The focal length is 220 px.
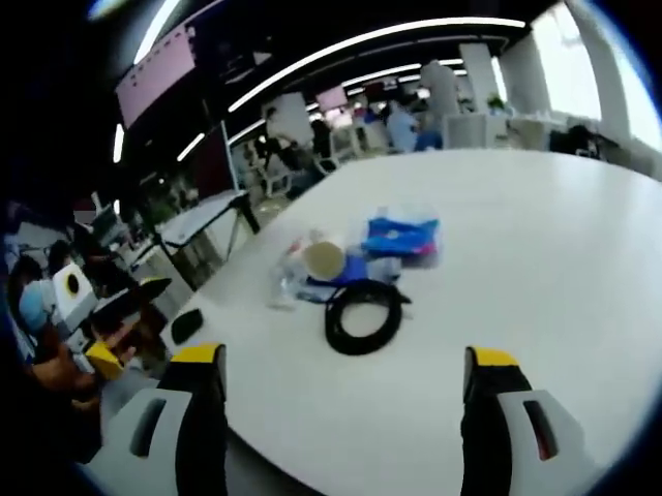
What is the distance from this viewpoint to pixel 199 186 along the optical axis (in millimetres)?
749

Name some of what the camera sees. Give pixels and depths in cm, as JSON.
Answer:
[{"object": "coil", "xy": [363, 316], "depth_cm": 29.5}, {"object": "dark oval mouse", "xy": [186, 324], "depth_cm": 36.7}]

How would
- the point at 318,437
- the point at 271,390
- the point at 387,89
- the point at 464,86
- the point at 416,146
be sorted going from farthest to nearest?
the point at 464,86, the point at 387,89, the point at 416,146, the point at 271,390, the point at 318,437

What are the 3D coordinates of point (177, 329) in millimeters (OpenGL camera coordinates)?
(-359, -170, -358)

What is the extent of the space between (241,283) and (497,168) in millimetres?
849

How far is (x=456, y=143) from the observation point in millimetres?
1457

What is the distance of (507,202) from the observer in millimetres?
402

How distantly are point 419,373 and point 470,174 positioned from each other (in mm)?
634

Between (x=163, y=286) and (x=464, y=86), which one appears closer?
(x=163, y=286)

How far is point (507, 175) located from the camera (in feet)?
1.686

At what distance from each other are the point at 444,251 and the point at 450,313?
0.432ft

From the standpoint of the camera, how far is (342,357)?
252mm

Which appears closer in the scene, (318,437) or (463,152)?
(318,437)

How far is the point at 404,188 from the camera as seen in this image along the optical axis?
624mm

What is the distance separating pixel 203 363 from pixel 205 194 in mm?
871

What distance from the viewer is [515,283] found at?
240mm

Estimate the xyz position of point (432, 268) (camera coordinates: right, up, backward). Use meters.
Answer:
(0.146, -0.027, -0.329)

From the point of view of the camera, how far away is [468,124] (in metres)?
1.320
